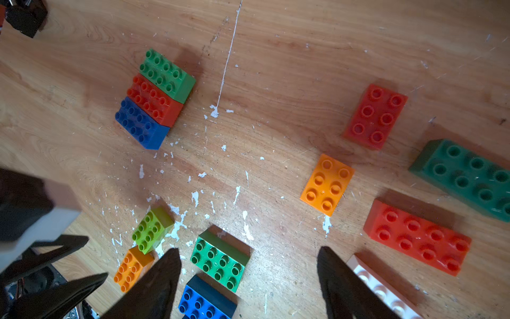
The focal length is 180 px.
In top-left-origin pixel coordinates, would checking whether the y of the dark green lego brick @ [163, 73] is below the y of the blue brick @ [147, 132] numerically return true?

yes

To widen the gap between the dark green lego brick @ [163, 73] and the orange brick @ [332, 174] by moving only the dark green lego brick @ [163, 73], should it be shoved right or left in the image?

left

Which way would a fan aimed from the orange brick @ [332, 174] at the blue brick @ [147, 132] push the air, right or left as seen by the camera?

left

